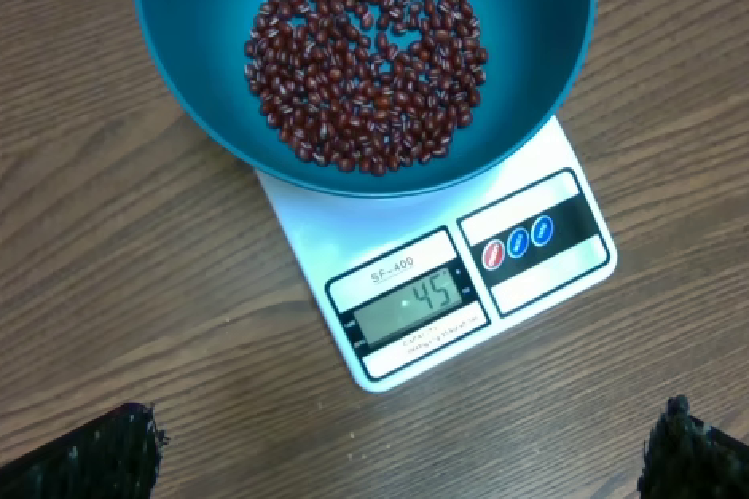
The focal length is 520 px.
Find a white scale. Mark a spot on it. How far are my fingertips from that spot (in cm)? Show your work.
Where the fingertips would meet: pixel (406, 435), depth ≈ 9.5 cm
White scale: pixel (439, 265), depth ≈ 26.0 cm
Ahead = object depth - fingertip depth = 26.0 - 9.5 = 16.5 cm
Right of the fingertips ≈ 1.5 cm
Down from the fingertips ≈ -2.7 cm
Straight-line distance = √(ahead² + right² + down²) = √(16.5² + 1.5² + (-2.7)²) = 16.8 cm
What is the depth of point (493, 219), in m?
0.264
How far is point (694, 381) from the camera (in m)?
0.286
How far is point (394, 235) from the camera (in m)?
0.257
